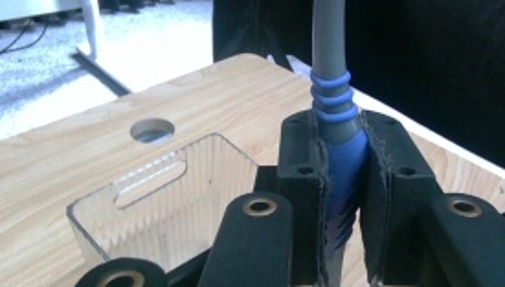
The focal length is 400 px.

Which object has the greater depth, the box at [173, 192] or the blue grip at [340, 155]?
the box
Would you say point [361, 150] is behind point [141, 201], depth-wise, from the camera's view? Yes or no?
no
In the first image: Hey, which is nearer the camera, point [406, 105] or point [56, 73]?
point [406, 105]
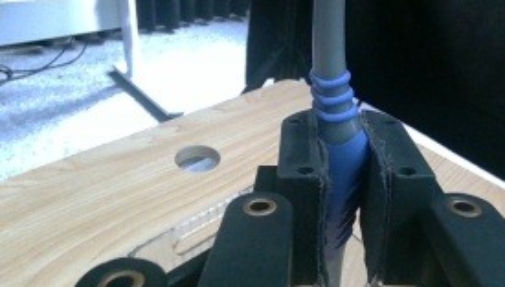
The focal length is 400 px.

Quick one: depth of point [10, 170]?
134.9 centimetres
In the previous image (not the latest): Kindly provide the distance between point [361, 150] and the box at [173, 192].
21.6 centimetres
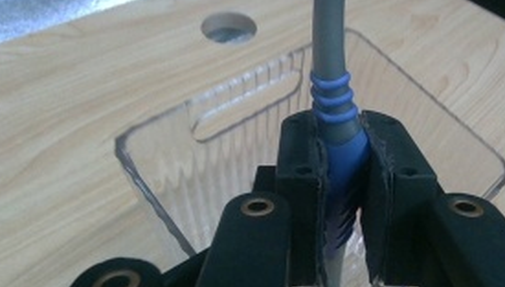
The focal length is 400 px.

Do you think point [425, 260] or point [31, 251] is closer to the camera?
point [425, 260]
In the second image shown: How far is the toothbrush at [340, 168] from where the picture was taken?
9.2 centimetres
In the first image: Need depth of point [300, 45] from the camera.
160.2 centimetres
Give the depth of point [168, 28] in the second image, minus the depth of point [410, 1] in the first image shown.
120.9 centimetres
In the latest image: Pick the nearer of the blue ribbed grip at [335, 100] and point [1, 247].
the blue ribbed grip at [335, 100]
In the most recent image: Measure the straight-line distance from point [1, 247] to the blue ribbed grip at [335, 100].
21.8 centimetres
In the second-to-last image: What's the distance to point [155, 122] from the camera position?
162.1 centimetres
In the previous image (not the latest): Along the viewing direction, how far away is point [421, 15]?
122.9 centimetres
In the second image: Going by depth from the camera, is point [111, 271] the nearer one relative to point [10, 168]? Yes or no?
yes
